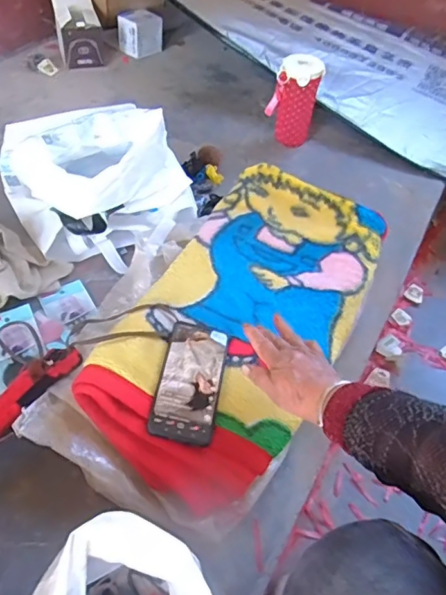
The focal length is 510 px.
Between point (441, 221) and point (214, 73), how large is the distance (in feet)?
2.621

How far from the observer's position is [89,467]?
0.590 metres

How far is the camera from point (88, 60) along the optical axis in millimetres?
1427

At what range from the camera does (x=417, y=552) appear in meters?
0.365

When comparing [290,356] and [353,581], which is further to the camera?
[290,356]

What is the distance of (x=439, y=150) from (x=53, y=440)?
113.1 cm

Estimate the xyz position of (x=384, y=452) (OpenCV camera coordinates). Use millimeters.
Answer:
(143, 137, 451)

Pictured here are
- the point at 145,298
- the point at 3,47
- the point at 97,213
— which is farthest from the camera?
the point at 3,47

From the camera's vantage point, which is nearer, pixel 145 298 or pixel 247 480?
pixel 247 480

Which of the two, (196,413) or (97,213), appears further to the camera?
(97,213)

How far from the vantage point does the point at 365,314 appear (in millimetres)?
863

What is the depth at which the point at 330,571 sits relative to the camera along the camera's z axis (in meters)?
0.358

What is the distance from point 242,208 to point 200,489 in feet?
1.481

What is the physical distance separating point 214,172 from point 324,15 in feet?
2.638

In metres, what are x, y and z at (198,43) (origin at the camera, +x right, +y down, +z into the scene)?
(-0.081, -0.827, 1.636)

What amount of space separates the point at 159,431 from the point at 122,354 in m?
0.106

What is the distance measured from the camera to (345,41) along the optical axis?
148.2 centimetres

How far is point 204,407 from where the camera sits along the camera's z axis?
24.71 inches

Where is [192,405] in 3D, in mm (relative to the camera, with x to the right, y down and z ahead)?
(-37, 132, 626)

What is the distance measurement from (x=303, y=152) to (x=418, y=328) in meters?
0.497

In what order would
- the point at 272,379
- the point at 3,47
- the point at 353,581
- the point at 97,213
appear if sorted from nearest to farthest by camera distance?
the point at 353,581, the point at 272,379, the point at 97,213, the point at 3,47

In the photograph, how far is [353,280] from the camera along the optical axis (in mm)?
807

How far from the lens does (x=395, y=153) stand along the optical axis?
1258 mm
